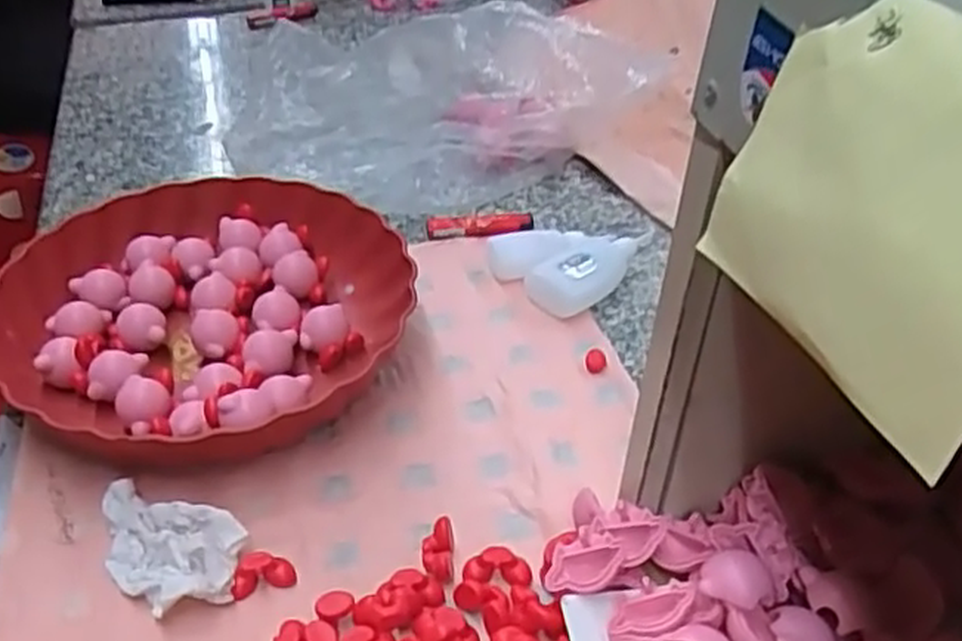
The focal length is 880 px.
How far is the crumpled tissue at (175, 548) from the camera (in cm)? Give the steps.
Edge pixels: (110, 536), (248, 536)
True size ≈ 6.6 cm
Apparent size = 248 - 110 = 138 px
Depth = focal length * true size / apparent size = 880 * 6.6 / 138 = 42.1 cm
